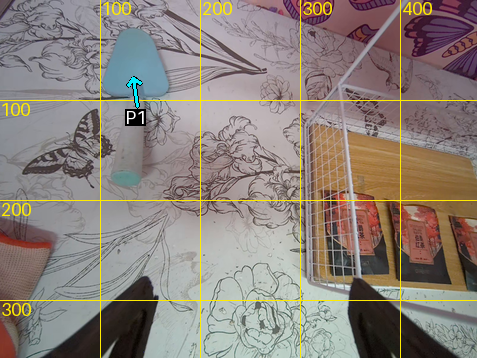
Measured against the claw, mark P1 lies left.
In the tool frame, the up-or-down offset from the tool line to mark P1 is 7.7 centimeters up.
